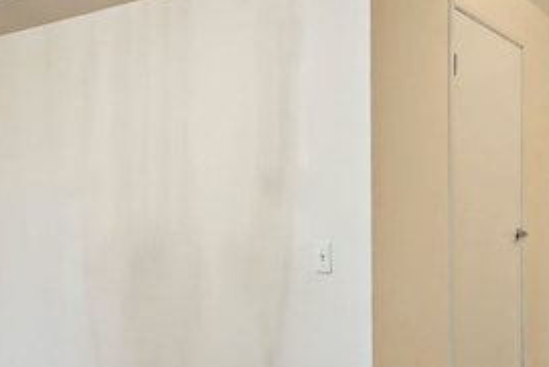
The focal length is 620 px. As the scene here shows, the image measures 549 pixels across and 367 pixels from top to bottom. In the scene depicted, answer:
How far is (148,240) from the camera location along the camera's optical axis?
3288mm

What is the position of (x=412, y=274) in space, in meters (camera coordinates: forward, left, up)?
(2.56, -0.59, -0.39)

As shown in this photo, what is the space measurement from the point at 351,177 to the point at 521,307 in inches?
68.4

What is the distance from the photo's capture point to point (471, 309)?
9.79 feet

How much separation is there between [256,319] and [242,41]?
1.23 meters

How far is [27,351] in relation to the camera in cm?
405

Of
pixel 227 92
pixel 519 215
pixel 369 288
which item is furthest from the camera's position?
pixel 519 215

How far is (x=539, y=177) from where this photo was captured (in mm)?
3739

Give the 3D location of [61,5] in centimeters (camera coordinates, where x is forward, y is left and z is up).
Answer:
(355, 105, 92)

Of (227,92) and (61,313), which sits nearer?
(227,92)

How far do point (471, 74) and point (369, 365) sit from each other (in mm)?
1577

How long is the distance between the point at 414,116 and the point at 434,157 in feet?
0.77

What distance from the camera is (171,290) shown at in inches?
124

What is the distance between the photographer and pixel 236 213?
2862 millimetres

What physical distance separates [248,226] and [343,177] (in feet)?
1.85

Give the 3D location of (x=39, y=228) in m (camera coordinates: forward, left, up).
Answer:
(3.96, 1.30, -0.26)

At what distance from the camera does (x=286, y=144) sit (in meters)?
2.67

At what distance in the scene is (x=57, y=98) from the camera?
152 inches

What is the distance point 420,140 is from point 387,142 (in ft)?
0.82

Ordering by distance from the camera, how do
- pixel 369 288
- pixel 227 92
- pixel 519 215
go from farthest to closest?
pixel 519 215 > pixel 227 92 > pixel 369 288

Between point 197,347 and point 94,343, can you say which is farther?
point 94,343

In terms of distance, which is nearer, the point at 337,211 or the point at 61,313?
the point at 337,211

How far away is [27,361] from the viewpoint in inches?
160
